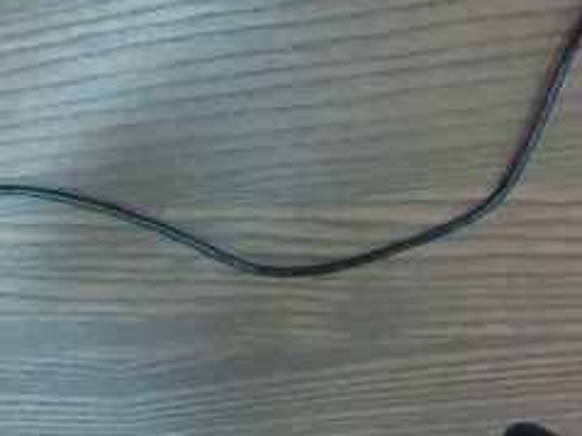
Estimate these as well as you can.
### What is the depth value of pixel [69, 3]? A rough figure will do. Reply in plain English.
Estimated at 36 cm.

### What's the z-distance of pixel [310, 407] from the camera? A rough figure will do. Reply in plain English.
Estimated at 40 cm.

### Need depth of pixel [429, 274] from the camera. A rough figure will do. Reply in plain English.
About 41 cm.

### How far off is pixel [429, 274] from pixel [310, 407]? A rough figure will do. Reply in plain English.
Roughly 9 cm in a straight line.

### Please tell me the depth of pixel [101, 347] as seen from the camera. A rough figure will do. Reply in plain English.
That's 38 cm.

